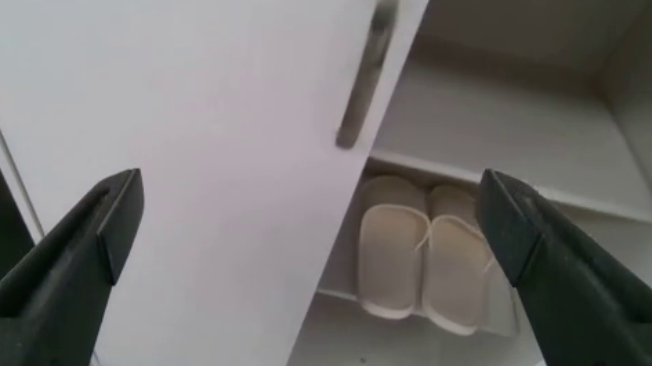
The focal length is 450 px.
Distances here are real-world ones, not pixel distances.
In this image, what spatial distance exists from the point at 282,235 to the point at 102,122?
0.17 meters

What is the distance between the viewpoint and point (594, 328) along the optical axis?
0.08 m

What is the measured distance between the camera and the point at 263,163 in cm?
34.1

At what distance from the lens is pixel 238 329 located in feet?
1.71

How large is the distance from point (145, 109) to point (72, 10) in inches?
2.99

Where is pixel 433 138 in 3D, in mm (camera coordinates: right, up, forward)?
(106, 44, 466)

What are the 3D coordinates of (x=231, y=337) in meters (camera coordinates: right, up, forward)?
(-0.117, -0.192, 0.542)

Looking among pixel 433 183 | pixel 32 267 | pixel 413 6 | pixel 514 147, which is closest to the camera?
pixel 32 267

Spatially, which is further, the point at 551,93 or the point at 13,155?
the point at 551,93

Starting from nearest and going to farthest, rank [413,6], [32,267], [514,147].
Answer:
[32,267], [413,6], [514,147]

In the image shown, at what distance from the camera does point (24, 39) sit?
0.913ft

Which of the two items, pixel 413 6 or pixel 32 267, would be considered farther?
pixel 413 6

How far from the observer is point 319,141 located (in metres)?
0.32

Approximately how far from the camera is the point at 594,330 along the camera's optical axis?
84 mm

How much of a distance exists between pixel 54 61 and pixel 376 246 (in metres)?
0.45

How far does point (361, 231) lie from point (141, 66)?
406 millimetres

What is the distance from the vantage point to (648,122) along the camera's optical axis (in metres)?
0.46

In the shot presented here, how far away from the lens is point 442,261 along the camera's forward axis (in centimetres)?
61.5

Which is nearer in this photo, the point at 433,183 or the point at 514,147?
the point at 514,147

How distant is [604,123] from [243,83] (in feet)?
1.40

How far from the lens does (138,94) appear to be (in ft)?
1.00

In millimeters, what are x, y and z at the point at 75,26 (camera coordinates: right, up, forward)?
(-157, 98, 272)
